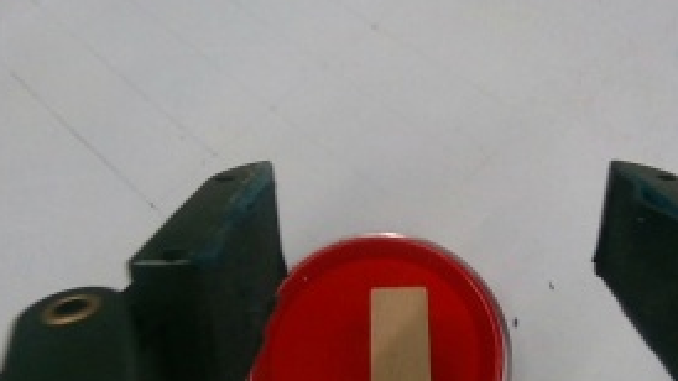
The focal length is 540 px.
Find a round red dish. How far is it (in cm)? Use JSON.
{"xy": [322, 372], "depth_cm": 15.7}
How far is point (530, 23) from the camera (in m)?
0.234
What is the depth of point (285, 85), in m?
0.222
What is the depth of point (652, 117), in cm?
21.0
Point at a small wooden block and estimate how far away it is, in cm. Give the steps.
Pixel: (402, 357)
Edges: (369, 361), (429, 361)
Span in the image = 429 - 369 = 60 px
Real span ≈ 1.5 cm
Depth = focal length * real span / span in the image = 540 * 1.5 / 60 = 13.5 cm
